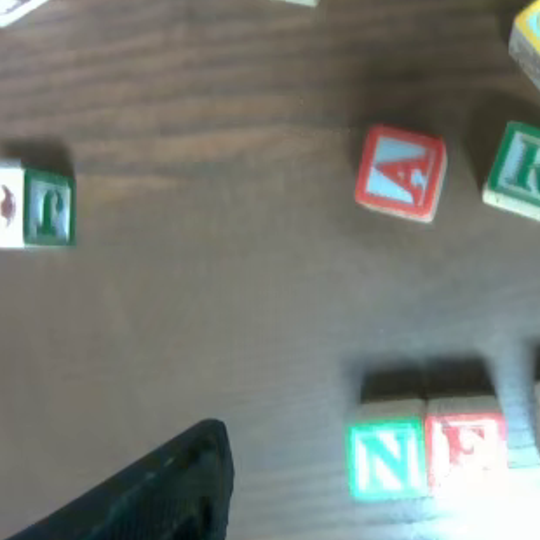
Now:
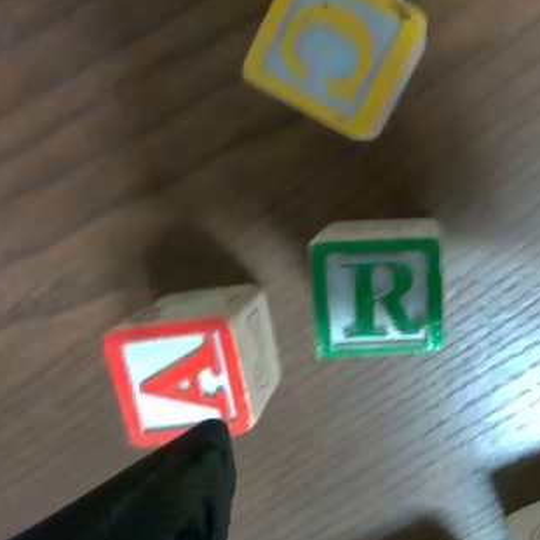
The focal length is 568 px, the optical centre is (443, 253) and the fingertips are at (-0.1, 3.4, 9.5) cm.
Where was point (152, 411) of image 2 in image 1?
[376, 181]
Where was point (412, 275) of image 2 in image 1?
out of view
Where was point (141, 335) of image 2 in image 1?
[392, 135]
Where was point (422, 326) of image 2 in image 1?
out of view
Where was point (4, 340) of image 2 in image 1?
[277, 131]
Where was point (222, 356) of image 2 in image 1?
[431, 167]
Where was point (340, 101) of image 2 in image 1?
out of view
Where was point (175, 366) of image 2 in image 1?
[401, 161]
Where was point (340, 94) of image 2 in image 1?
out of view
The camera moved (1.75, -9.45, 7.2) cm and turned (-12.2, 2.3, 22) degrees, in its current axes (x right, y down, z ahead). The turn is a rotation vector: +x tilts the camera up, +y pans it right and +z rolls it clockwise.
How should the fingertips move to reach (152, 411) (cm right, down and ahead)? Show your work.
Same point in image 1: (376, 181)
Lens distortion: small
Without the rotation = (376, 181) rotated by (12.2, -2.3, -22) degrees = (303, 92)
Shift in y = 92 - 411 = -319 px
Pixels from centre = 92 - 253 = -161 px
Depth = (focal length * move down - pixels from centre * move ahead) / shift = (568 * (-9.45) - (-161) * 7.2) / (-319) = (-5367.6 - (-1159.2)) / (-319) = -4208.4 / (-319) = 13.2 cm
Right of the camera = (x - centre x) * depth / focal length = (152 - 443) * 13.2 / 568 = -6.8 cm
Down from the camera = (y - centre y) * depth / focal length = (411 - 253) * 13.2 / 568 = 3.7 cm
Offset = (right, down, depth) - fingertips = (-6.8, 3.7, 13.2) - (-0.1, 3.4, 9.5) = (-6.7, 0.3, 3.7) cm
If I closed now, would that point be between the fingertips? no
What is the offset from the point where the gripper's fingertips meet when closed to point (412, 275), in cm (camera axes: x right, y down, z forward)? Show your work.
Same point in image 1: out of view, so can't triangulate
Depth: about 12.8 cm
Right of the camera = (x - centre x) * depth / focal length = (412 - 443) * 12.8 / 568 = -0.7 cm
Down from the camera = (y - centre y) * depth / focal length = (275 - 253) * 12.8 / 568 = 0.5 cm
Offset = (right, down, depth) - fingertips = (-0.7, 0.5, 12.8) - (-0.1, 3.4, 9.5) = (-0.6, -2.9, 3.3) cm
If I closed now, would that point be between the fingertips? no
